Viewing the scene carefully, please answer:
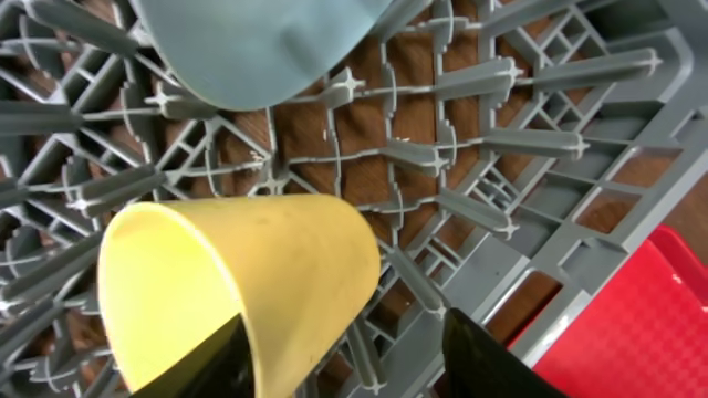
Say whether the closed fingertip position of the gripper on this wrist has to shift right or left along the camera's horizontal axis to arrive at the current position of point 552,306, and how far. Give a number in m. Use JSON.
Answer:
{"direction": "right", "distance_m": 0.108}

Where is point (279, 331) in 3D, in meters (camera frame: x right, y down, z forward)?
(-0.019, 0.032, 0.087)

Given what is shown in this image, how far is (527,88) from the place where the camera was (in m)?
0.255

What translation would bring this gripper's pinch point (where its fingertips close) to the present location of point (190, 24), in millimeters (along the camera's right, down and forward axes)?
(-52, -90, 20)

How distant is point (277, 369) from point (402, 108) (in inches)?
7.61

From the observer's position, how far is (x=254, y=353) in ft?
0.263

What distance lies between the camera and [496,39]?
24.7 centimetres

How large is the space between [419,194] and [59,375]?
0.840 feet

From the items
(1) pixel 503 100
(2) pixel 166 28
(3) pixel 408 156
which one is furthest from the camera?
(1) pixel 503 100

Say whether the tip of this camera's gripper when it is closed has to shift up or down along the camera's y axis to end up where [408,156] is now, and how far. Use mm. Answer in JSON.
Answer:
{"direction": "up", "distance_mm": 57}

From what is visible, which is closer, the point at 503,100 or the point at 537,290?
the point at 503,100

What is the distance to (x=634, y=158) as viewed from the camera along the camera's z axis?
21.3 centimetres

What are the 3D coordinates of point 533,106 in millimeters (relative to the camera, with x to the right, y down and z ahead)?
(126, -66, 252)

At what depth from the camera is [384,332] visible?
26.7 cm

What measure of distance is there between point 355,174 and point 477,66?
0.102 meters

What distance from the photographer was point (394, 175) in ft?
0.817

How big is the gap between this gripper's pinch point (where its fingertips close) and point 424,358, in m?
0.167

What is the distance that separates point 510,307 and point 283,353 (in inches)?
10.38

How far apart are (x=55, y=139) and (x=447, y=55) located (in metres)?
0.244

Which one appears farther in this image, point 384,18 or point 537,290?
point 537,290

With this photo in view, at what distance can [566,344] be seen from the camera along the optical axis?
1.041 feet

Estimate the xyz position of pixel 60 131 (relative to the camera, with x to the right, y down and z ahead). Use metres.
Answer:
(-0.160, -0.038, 0.193)

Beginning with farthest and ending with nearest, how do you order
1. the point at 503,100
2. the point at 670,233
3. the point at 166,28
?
the point at 670,233 → the point at 503,100 → the point at 166,28

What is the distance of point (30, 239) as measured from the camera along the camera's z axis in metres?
0.209

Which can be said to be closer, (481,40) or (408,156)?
(408,156)

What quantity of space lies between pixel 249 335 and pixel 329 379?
230 mm

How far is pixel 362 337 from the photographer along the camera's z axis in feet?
0.708
